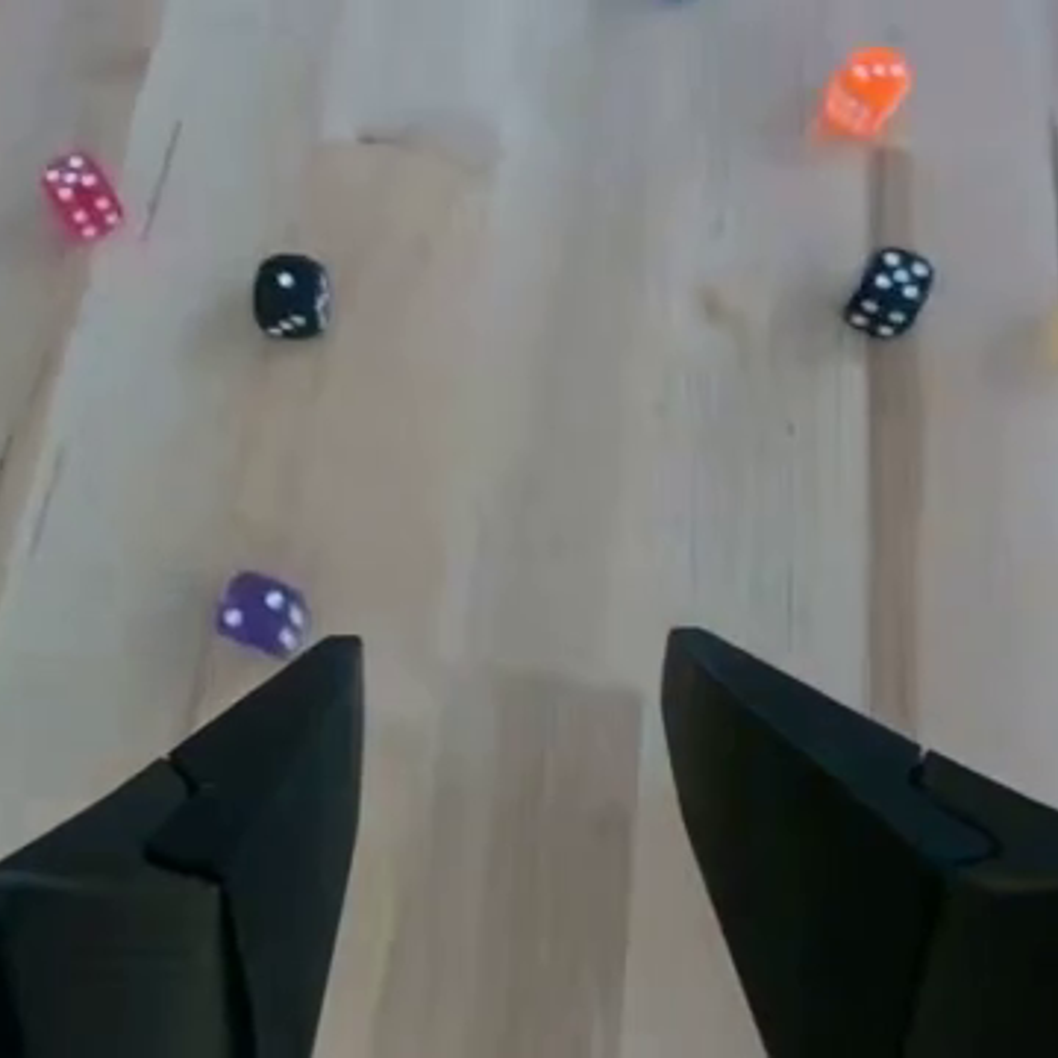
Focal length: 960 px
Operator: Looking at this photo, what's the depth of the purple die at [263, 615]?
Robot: 18.5 cm.
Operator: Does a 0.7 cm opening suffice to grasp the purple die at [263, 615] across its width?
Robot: Nope.
